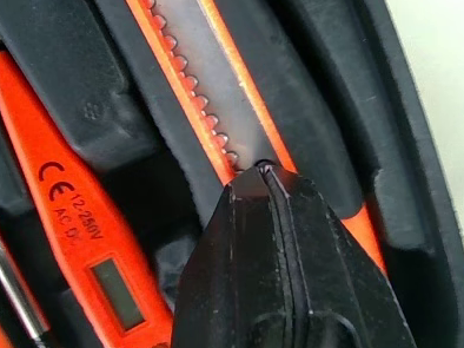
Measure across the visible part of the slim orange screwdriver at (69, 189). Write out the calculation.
Actual span ~ 1.3 cm
Edge pixels: (36, 207), (95, 176)
Apparent span = sqrt((95 - 36)**2 + (207 - 176)**2) = 67 px
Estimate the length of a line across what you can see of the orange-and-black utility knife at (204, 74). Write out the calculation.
Actual span ~ 3.1 cm
Edge pixels: (147, 103), (285, 34)
Apparent span = sqrt((285 - 147)**2 + (103 - 34)**2) = 154 px
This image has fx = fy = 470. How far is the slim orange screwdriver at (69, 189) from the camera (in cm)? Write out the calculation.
Distance = focal length * actual span / apparent span = 470 * 1.3 / 67 = 9.1 cm
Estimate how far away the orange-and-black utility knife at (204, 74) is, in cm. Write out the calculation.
Distance = focal length * actual span / apparent span = 470 * 3.1 / 154 = 9.5 cm
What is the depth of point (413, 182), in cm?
9.4
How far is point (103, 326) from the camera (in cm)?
9.5
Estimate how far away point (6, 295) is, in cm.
10.4
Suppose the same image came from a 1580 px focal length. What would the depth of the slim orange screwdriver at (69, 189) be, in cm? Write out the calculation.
Distance = focal length * actual span / apparent span = 1580 * 1.3 / 67 = 30.7 cm
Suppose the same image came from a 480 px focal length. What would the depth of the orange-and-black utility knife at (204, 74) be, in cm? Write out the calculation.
Distance = focal length * actual span / apparent span = 480 * 3.1 / 154 = 9.7 cm
